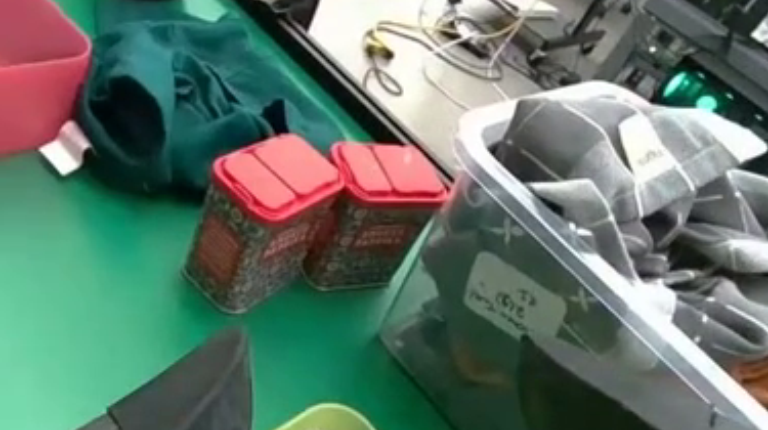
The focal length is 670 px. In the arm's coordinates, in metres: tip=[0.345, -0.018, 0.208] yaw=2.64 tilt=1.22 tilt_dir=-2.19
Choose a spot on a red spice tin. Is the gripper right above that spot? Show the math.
Red spice tin: at (277, 185)
Where the gripper would land: below the picture
Gap right in the picture ~ 0.001 m
Gap up in the picture ~ 0.202 m
Picture right, in the arm's axes = (cos(yaw), sin(yaw)) = (cos(2.64), sin(2.64)) = (-0.877, 0.481)
Picture up, in the arm's axes = (-sin(yaw), cos(yaw)) = (-0.481, -0.877)
Move = gap right * picture right + gap up * picture up = 0.001 * (-0.877, 0.481) + 0.202 * (-0.481, -0.877) = (-0.098, -0.177) m
Goal = tip + move = (0.345, -0.018) + (-0.098, -0.177) = (0.247, -0.195) m
Distance to move = sqrt((-0.098)**2 + (-0.177)**2) = 0.202 m
Lined up (within 0.02 m)? 0.202 >= 0.02, so no
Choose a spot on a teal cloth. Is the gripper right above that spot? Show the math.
Teal cloth: at (224, 107)
Where the gripper would land: below the picture
Gap right in the picture ~ -0.033 m
Gap up in the picture ~ 0.324 m
Picture right, in the arm's axes = (cos(yaw), sin(yaw)) = (cos(2.64), sin(2.64)) = (-0.877, 0.481)
Picture up, in the arm's axes = (-sin(yaw), cos(yaw)) = (-0.481, -0.877)
Move = gap right * picture right + gap up * picture up = -0.033 * (-0.877, 0.481) + 0.324 * (-0.481, -0.877) = (-0.127, -0.300) m
Goal = tip + move = (0.345, -0.018) + (-0.127, -0.300) = (0.218, -0.318) m
Distance to move = sqrt((-0.127)**2 + (-0.300)**2) = 0.326 m
Lined up (within 0.02 m)? 0.326 >= 0.02, so no
